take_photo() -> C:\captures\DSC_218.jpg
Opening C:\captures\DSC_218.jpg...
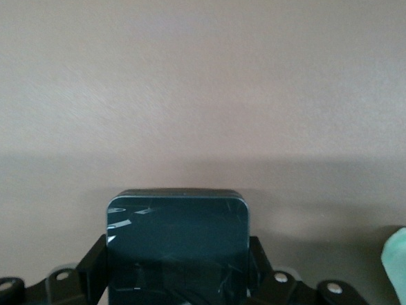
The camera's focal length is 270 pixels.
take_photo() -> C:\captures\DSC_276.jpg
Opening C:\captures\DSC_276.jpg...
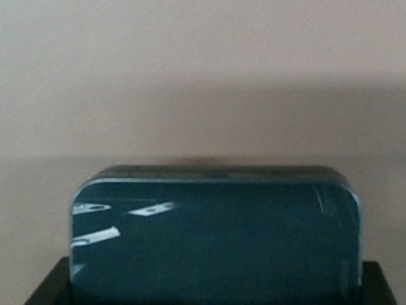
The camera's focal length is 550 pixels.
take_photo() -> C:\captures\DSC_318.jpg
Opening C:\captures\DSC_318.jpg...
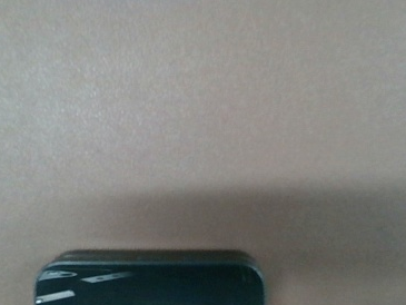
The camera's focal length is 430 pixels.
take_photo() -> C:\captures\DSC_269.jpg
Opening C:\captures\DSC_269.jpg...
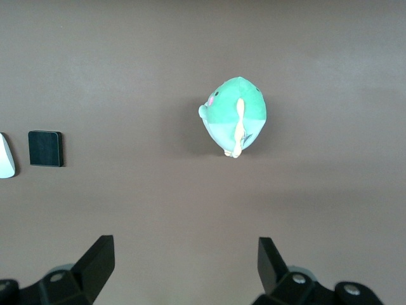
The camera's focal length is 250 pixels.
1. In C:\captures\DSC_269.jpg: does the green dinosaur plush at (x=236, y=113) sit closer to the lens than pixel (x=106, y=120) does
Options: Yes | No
Yes
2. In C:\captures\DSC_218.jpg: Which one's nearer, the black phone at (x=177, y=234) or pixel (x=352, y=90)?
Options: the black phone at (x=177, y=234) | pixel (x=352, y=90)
the black phone at (x=177, y=234)
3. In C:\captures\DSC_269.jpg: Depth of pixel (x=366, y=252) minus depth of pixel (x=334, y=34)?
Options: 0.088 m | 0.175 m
0.088 m
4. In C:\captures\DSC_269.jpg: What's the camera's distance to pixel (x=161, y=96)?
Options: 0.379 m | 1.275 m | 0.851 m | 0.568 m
0.568 m
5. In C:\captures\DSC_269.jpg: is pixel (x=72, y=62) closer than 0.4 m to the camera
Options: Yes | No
No
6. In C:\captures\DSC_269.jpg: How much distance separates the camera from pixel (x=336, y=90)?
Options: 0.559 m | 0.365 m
0.559 m
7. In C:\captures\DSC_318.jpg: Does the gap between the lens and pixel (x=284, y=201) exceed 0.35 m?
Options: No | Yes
No
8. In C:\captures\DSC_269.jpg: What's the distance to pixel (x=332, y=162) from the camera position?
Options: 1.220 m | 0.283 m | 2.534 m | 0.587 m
0.587 m
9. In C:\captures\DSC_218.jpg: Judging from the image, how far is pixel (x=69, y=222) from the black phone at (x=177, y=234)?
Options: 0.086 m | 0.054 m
0.086 m
